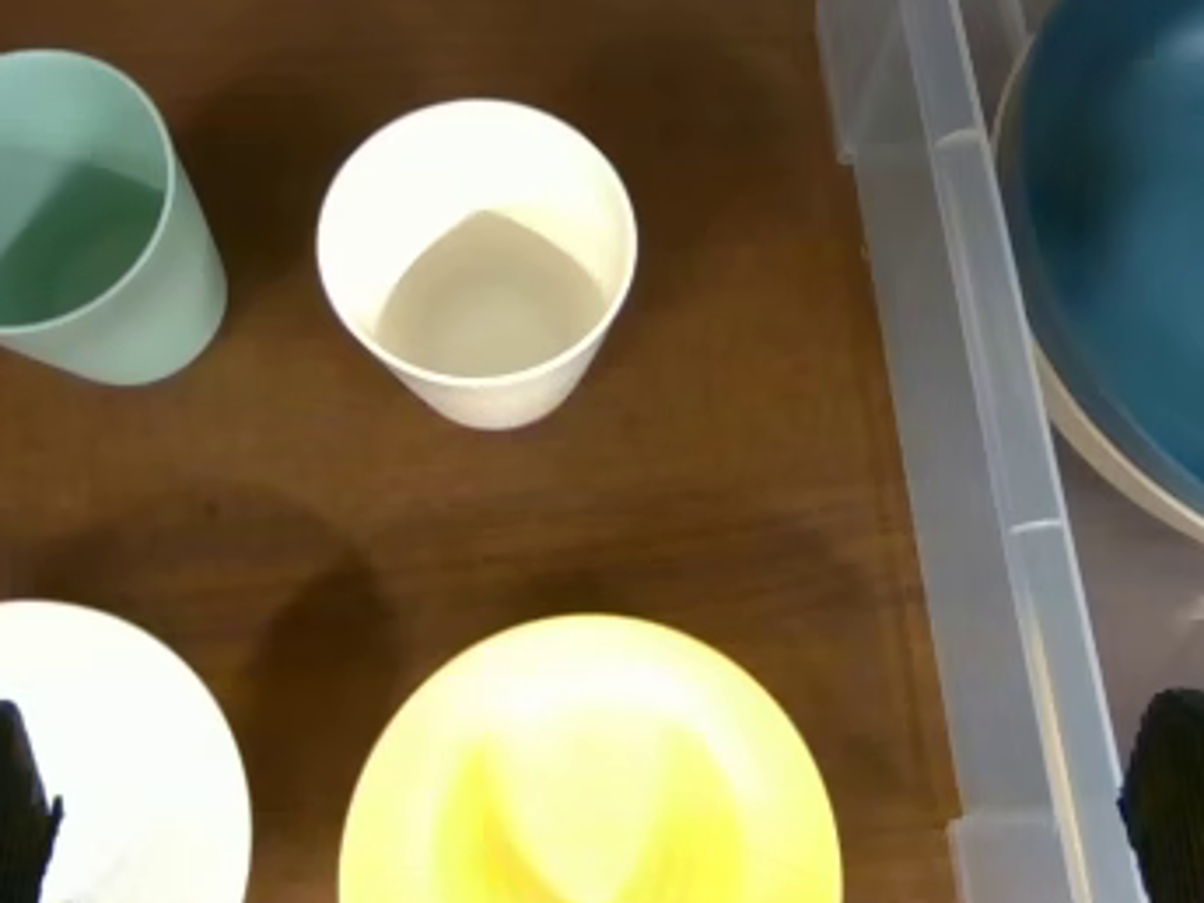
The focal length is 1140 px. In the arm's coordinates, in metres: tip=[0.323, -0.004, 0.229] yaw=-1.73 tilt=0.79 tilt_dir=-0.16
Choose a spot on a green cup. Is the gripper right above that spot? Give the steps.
Green cup: at (29, 208)
Spot straight below the gripper: (589, 756)
Gap right in the picture ≈ -0.168 m
Gap up in the picture ≈ 0.150 m
Picture right, in the arm's axes = (cos(yaw), sin(yaw)) = (cos(-1.73), sin(-1.73)) = (-0.159, -0.987)
Picture up, in the arm's axes = (-sin(yaw), cos(yaw)) = (0.987, -0.159)
Move = gap right × picture right + gap up × picture up = -0.168 × (-0.159, -0.987) + 0.150 × (0.987, -0.159) = (0.175, 0.142) m
Target = tip + move = (0.323, -0.004) + (0.175, 0.142) = (0.498, 0.138) m
Length of the move = √(0.175² + 0.142²) = 0.225 m
Lined up (within 0.02 m)? 0.225 ≥ 0.02, so no
